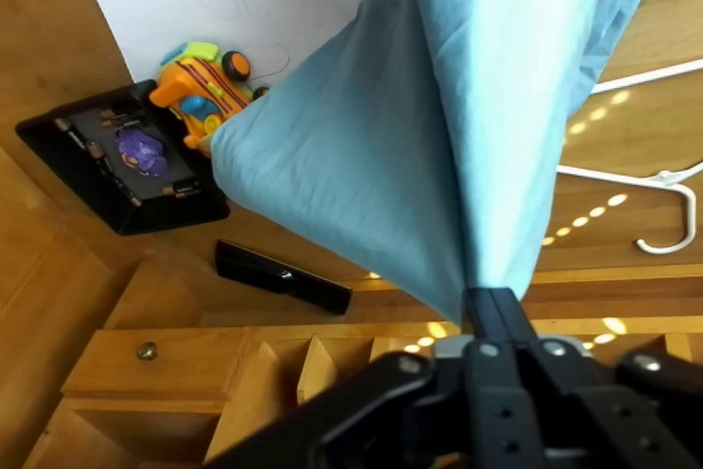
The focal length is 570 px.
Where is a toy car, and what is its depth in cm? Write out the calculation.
Position in the image: (202, 90)
Edge pixels: (178, 116), (235, 51)
Span in the image = sqrt((235 - 178)**2 + (116 - 51)**2) = 86 px
Actual span ~ 8.2 cm
Distance from the camera = focal length * actual span / span in the image = 570 * 8.2 / 86 = 54.3 cm
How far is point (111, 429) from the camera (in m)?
0.654
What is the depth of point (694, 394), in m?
0.109
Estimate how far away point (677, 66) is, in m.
0.496
